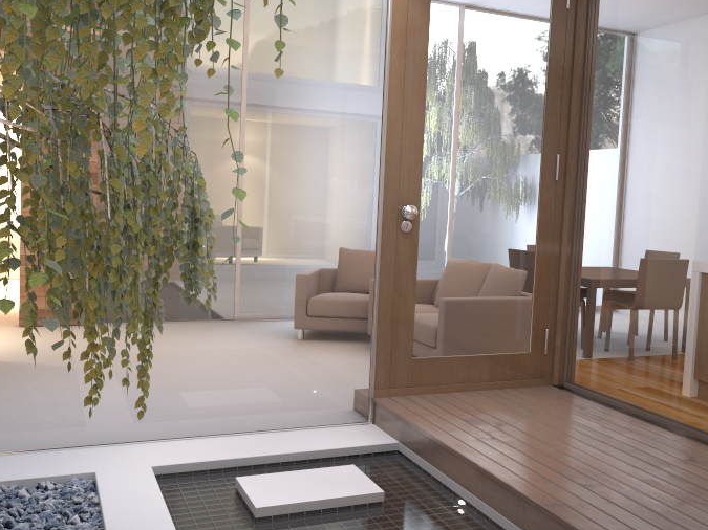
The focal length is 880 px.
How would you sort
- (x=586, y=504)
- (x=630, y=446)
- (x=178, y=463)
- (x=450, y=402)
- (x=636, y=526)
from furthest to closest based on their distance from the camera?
(x=450, y=402) → (x=178, y=463) → (x=630, y=446) → (x=586, y=504) → (x=636, y=526)

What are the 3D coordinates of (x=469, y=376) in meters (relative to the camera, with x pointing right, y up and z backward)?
(0.65, -0.61, -4.82)

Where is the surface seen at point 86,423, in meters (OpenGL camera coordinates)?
(-1.14, -0.71, -4.27)

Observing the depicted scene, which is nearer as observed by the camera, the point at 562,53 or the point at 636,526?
the point at 636,526

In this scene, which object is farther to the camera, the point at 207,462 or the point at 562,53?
the point at 562,53

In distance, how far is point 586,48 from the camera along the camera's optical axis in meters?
4.81

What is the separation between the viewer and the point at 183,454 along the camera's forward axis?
4.16m

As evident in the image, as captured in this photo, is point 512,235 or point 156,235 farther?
point 512,235

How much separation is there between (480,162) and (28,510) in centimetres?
262

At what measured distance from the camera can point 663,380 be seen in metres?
4.08

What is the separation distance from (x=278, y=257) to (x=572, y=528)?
2.19m

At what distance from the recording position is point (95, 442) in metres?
4.29

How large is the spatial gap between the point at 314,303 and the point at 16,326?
4.18ft

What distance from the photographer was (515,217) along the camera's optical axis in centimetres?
483

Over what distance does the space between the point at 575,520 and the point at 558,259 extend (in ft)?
7.65

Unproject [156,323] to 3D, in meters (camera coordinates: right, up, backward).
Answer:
(-0.48, -0.15, -2.38)

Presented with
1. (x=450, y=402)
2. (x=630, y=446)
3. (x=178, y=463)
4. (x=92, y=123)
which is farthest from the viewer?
(x=450, y=402)

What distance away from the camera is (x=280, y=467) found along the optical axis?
4093 millimetres

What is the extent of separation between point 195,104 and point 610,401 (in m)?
2.54

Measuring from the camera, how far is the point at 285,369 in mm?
4519

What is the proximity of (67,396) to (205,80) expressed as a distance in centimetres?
153

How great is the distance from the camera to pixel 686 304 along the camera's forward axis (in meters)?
3.93

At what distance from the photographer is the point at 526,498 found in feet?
10.1
